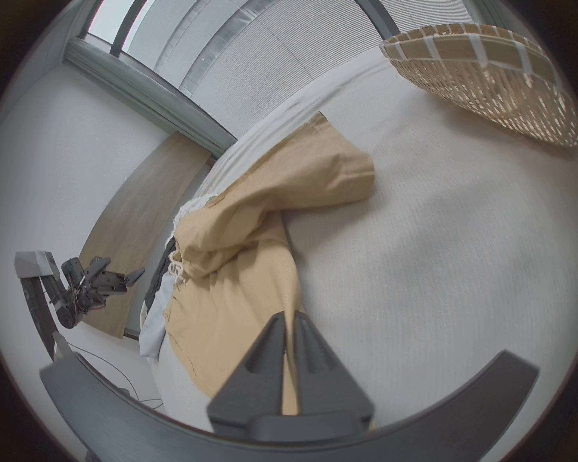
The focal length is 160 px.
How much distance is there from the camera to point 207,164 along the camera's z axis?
1252mm

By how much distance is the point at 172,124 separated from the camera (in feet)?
3.08

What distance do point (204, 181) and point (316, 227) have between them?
1155mm

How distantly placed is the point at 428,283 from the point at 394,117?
170 millimetres

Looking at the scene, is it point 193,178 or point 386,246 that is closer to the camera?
point 386,246

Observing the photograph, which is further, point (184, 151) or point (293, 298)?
point (184, 151)

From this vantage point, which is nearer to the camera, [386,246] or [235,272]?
[386,246]

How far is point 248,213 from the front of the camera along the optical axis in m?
0.12

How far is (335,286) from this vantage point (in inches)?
3.89

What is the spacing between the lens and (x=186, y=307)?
0.22 m

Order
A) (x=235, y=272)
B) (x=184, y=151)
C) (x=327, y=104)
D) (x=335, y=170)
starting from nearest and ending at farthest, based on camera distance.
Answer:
(x=335, y=170)
(x=235, y=272)
(x=327, y=104)
(x=184, y=151)

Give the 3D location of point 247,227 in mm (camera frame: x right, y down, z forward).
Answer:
(-34, -3, 126)

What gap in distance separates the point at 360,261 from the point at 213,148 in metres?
1.48

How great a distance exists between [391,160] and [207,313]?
26.0 centimetres

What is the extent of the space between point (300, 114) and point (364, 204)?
355 mm

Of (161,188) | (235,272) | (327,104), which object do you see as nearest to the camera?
(235,272)

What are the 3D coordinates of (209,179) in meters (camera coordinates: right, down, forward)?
(-0.515, -0.340, 0.920)

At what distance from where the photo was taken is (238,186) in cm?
33.5

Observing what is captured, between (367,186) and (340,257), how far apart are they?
54mm

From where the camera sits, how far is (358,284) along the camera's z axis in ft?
0.29

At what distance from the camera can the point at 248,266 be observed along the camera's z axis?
139mm

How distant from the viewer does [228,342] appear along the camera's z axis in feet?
0.40

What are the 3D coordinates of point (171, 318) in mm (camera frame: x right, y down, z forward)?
(-232, 173, 239)
